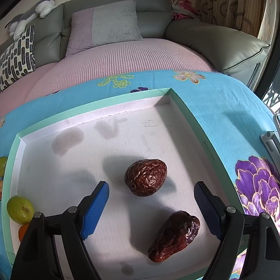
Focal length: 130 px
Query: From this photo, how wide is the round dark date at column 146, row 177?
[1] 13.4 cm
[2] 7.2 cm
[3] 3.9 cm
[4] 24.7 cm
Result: 3
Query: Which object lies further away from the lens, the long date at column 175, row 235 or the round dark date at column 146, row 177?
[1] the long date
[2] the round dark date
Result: 2
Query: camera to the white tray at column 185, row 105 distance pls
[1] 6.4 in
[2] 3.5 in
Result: 1
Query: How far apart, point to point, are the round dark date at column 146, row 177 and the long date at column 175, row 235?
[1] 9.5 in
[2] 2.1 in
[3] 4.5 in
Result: 2
